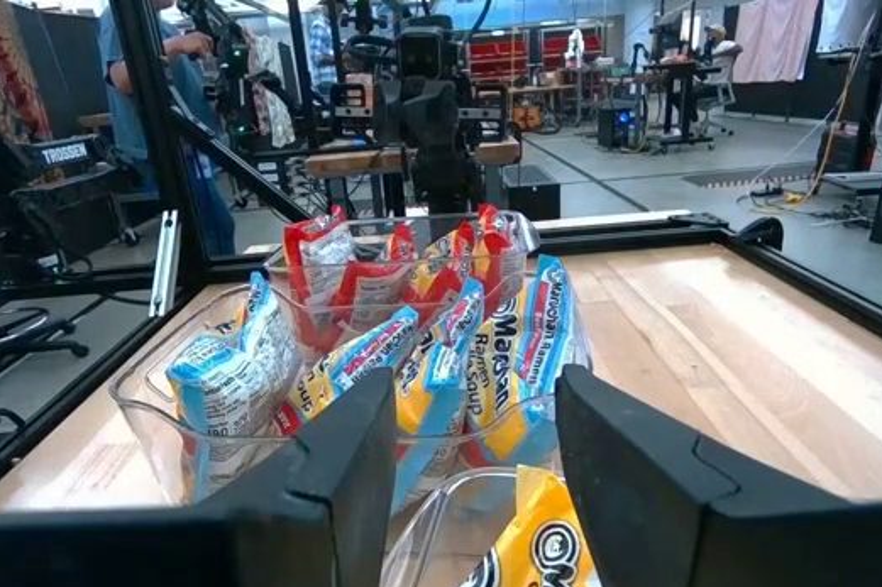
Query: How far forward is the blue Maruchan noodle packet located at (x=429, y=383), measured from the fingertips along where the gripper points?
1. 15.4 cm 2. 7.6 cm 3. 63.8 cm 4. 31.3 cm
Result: 1. 15.4 cm
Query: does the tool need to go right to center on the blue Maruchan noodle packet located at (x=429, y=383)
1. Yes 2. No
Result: 2. No
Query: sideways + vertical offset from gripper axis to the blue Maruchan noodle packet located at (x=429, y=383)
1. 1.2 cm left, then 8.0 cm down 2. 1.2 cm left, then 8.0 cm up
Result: 1. 1.2 cm left, then 8.0 cm down
